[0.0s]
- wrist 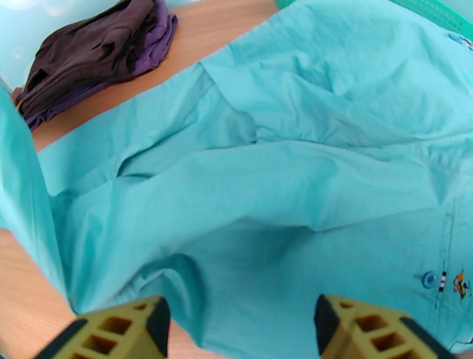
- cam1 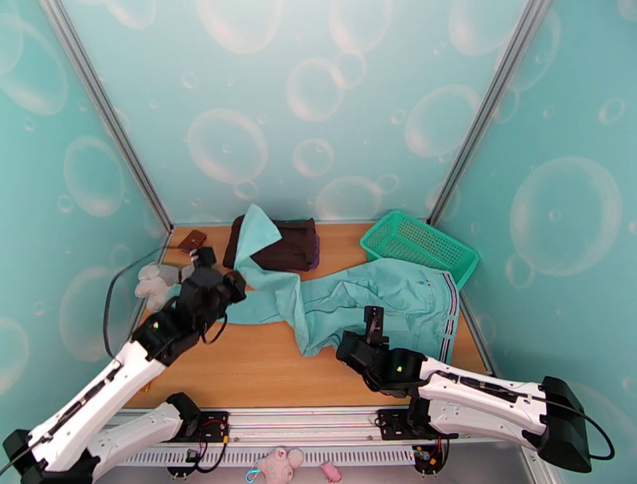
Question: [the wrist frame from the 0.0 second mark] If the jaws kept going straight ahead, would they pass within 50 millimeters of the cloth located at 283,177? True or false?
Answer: true

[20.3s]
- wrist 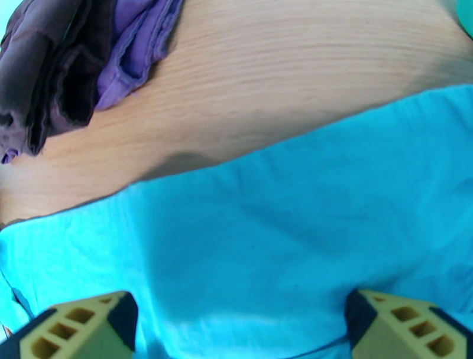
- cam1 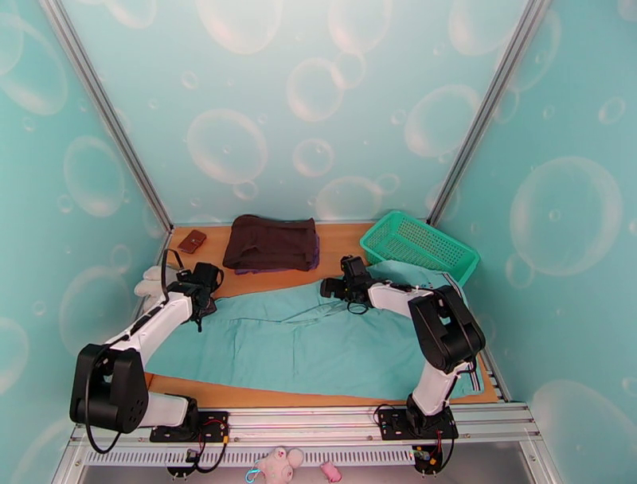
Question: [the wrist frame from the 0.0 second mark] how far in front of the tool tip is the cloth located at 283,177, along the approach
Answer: The axial distance from the jaws to the cloth located at 283,177 is 116 millimeters.

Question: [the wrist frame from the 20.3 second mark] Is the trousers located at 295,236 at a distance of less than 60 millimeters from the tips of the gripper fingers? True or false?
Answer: true

